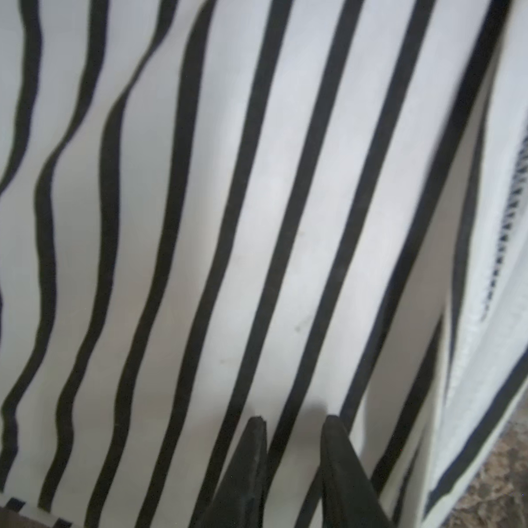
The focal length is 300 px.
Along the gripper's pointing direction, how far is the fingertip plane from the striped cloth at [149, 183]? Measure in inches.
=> 1.3 inches
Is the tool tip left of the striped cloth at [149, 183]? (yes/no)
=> no
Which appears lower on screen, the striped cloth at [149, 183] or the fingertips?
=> the fingertips
